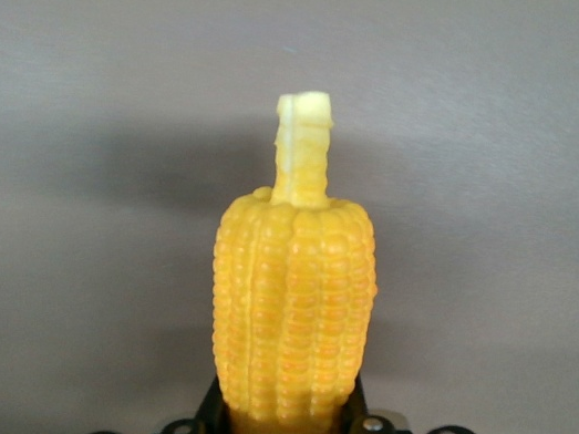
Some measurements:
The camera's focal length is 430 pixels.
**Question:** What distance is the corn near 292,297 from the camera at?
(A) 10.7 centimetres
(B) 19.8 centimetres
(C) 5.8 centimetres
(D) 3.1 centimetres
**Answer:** A

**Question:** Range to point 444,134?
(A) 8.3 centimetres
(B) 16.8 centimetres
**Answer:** B

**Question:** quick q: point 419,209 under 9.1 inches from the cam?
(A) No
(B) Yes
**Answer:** B

